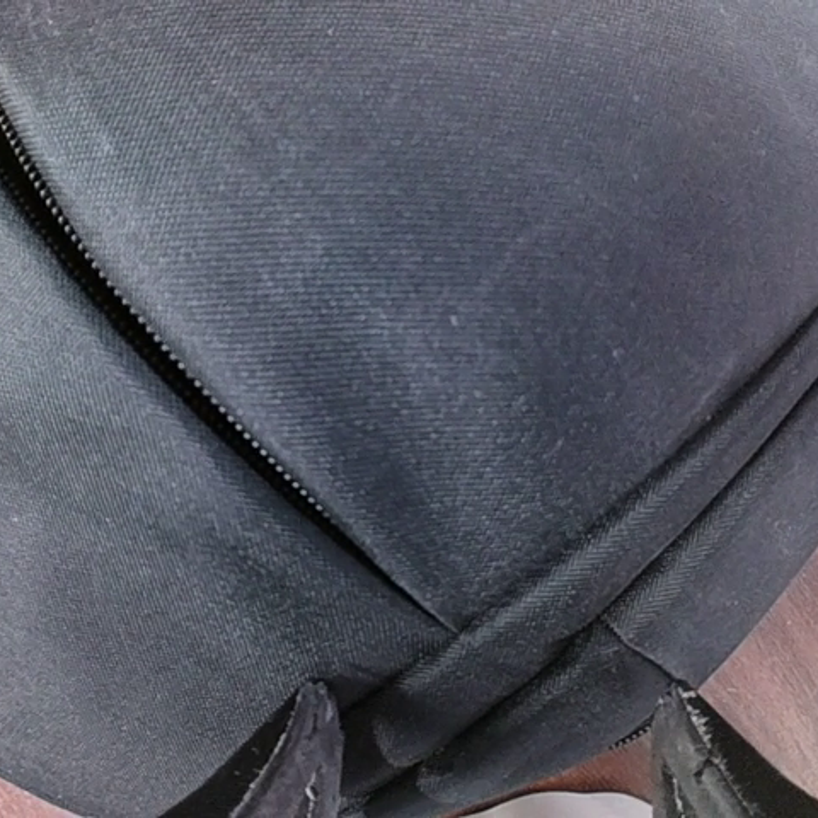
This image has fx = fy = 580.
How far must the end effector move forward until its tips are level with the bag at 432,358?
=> 0.9 inches.
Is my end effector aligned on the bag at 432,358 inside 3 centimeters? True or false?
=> False.
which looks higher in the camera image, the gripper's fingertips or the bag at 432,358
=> The bag at 432,358.
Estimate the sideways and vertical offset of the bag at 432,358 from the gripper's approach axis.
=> Left: 0.4 inches, up: 2.2 inches.
